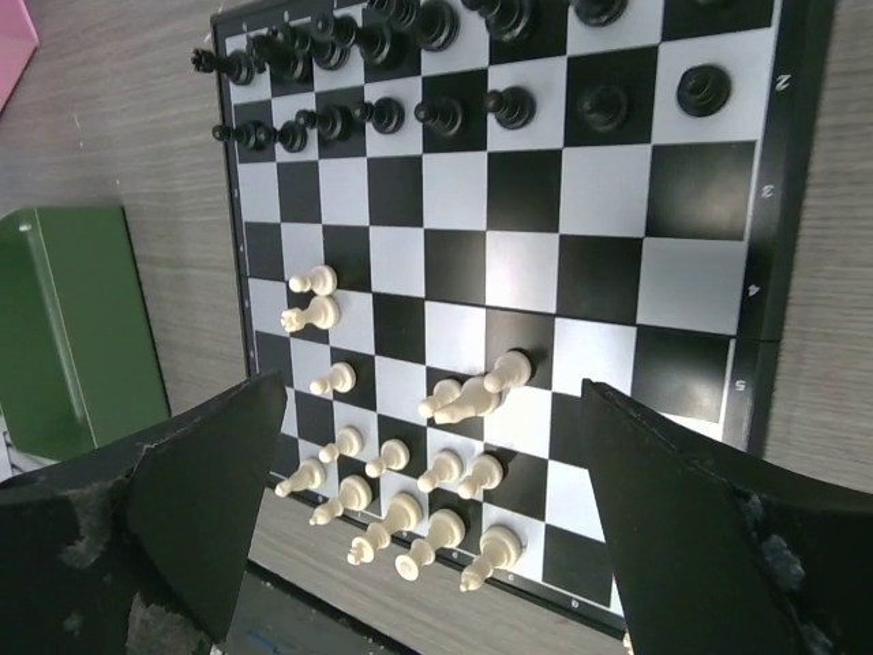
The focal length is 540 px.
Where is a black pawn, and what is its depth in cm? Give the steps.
Position in the image: (513, 105)
Opposite edges: (484, 107), (535, 107)
Size in pixels = 535 - 484 = 51 px
Real size ≈ 1.9 cm
Distance from the camera = focal length * real size / size in pixels = 540 * 1.9 / 51 = 20.1 cm
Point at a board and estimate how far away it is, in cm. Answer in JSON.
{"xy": [622, 255], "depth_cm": 19.4}
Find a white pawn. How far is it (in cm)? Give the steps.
Position in the image: (446, 531)
Opposite edges: (400, 575), (459, 516)
Size in pixels = sqrt((459 - 400)^2 + (575 - 516)^2) = 83 px
Real size ≈ 4.0 cm
Distance from the camera = focal length * real size / size in pixels = 540 * 4.0 / 83 = 26.0 cm
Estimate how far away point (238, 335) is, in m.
0.360
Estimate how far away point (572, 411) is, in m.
0.218
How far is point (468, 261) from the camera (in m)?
0.229
